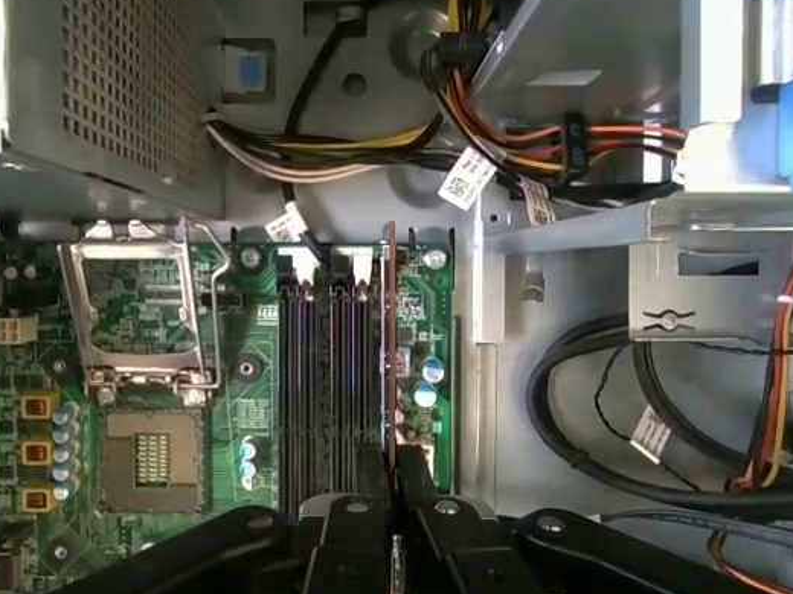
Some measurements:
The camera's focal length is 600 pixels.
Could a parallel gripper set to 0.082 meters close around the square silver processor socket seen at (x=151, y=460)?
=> yes
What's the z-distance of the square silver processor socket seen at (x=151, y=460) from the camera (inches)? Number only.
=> 9.4
